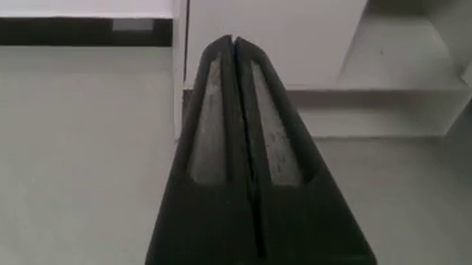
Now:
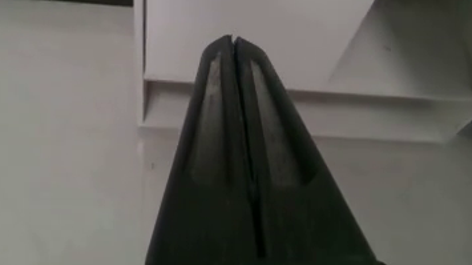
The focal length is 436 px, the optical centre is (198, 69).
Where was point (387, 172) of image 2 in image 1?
[398, 162]
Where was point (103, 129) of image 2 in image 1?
[147, 145]
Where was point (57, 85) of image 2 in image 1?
[103, 112]
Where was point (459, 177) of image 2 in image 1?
[460, 161]
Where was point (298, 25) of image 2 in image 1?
[311, 29]
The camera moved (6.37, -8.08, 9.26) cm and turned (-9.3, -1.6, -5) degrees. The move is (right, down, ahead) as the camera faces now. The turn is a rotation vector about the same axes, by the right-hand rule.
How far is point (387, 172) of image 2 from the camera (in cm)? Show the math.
In image 1: (398, 162)
Lens distortion: small
With the camera's turn undone = (398, 162) rotated by (9.3, 1.6, 5) degrees = (402, 108)
Parallax in y = 108 - 172 = -64 px
Pixels from centre = 108 - 69 = 39 px
Depth = (focal length * move down - pixels from centre * move ahead) / parallax = (436 * (-8.08) - 39 * 9.26) / (-64) = (-3522.88 - 361.14) / (-64) = -3884.02 / (-64) = 60.7 cm
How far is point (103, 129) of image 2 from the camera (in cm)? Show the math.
In image 1: (147, 145)
Lens distortion: small
With the camera's turn undone = (147, 145) rotated by (9.3, 1.6, 5) degrees = (157, 69)
Parallax in y = 69 - 129 = -60 px
Pixels from centre = 69 - 69 = 0 px
Depth = (focal length * move down - pixels from centre * move ahead) / parallax = (436 * (-8.08) - 0 * 9.26) / (-60) = (-3522.88 - 0) / (-60) = -3522.88 / (-60) = 58.7 cm
